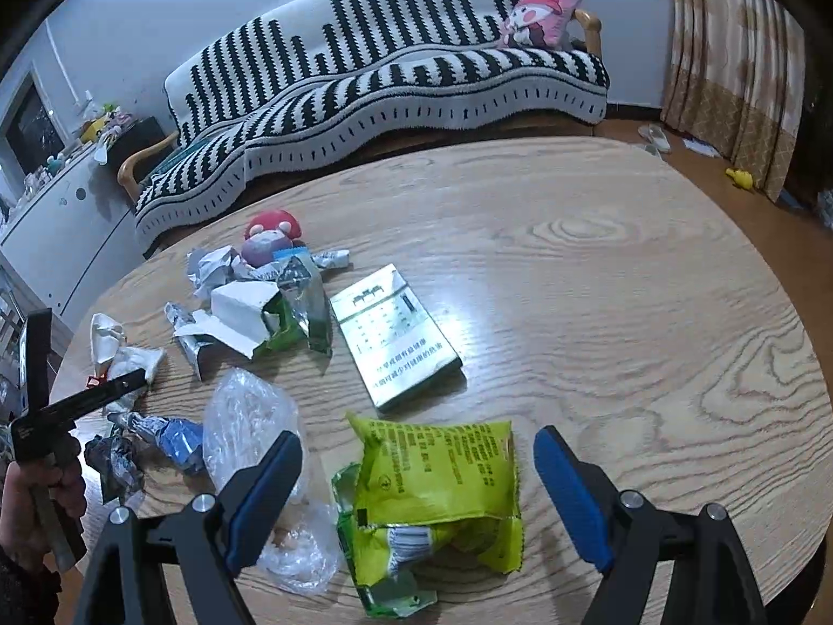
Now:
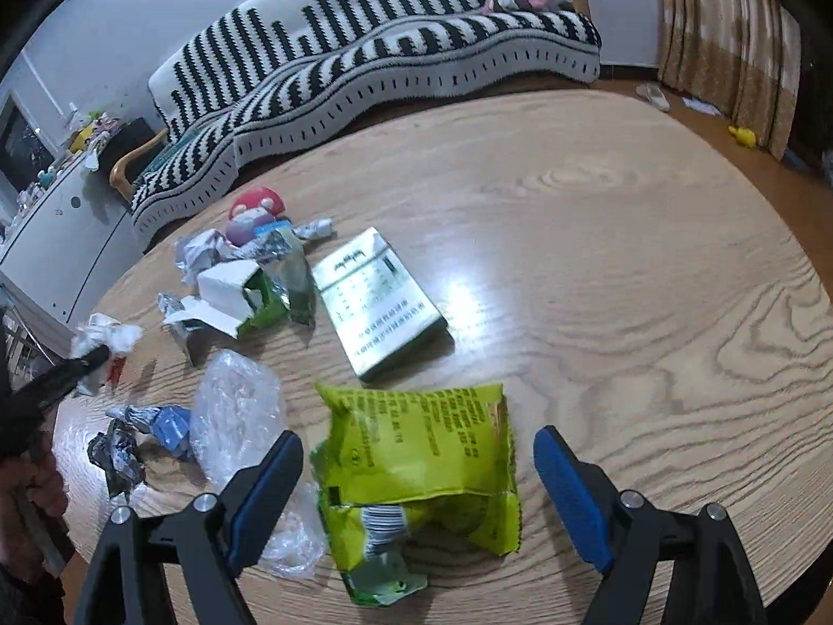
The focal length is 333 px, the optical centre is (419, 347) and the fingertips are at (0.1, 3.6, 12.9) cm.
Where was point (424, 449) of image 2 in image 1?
[449, 478]
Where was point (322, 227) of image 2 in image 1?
[340, 257]
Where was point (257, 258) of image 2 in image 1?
[277, 282]
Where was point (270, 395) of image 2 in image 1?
[288, 419]
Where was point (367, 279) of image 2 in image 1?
[386, 315]
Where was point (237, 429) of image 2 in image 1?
[252, 449]
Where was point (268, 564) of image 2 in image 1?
[279, 579]
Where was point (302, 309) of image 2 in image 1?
[320, 338]
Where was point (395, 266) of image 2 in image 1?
[413, 304]
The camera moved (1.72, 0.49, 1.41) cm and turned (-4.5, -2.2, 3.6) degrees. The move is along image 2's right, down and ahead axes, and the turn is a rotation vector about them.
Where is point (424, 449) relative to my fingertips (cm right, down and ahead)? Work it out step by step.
Match in image 1: (449, 478)
Lens distortion: small
Corrected for the turn = (449, 478) rotated by (4.5, 2.2, -3.6) degrees = (468, 447)
Shift in x = 468 - 424 = 44 px
Pixels from centre = 468 - 419 = 49 px
Depth = (focal length * move right - pixels from centre * move ahead) / shift = (333 * 1.72 - 49 * 1.41) / 44 = (572.76 - 69.09) / 44 = 503.67 / 44 = 11.4 cm
Right of the camera = (x - centre x) * depth / focal length = (424 - 419) * 11.4 / 333 = 0.2 cm
Down from the camera = (y - centre y) * depth / focal length = (449 - 347) * 11.4 / 333 = 3.5 cm
From the fingertips = (right, down, depth) - fingertips = (0.2, 3.5, 11.4) - (0.1, 3.6, 12.9) = (0.1, -0.1, -1.5) cm
Would closing now pinch that exact spot? yes
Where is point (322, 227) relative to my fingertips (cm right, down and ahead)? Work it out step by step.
Match in image 1: (340, 257)
Lens distortion: too large to triangulate
Depth by eye ~ 25.1 cm
Right of the camera ~ -7.9 cm
Down from the camera ~ -9.8 cm
From the fingertips = (right, down, depth) - fingertips = (-7.9, -9.8, 25.1) - (0.1, 3.6, 12.9) = (-8.0, -13.4, 12.2) cm
Would closing now pinch that exact spot? no
